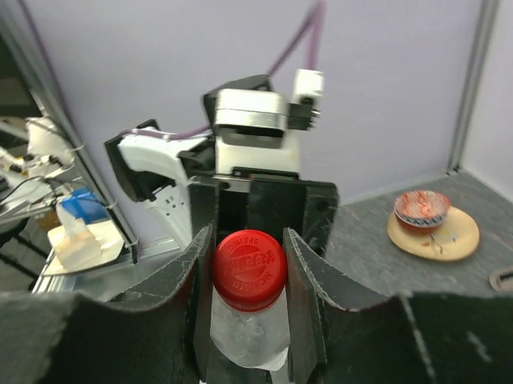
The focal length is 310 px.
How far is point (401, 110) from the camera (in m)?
0.857
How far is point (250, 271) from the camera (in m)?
0.125
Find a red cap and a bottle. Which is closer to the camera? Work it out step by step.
Red cap: pixel (250, 260), depth ≈ 12.8 cm
Bottle: pixel (250, 334), depth ≈ 17.8 cm
Depths: 12.8 < 17.8
Answer: red cap
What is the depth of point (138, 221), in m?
0.890
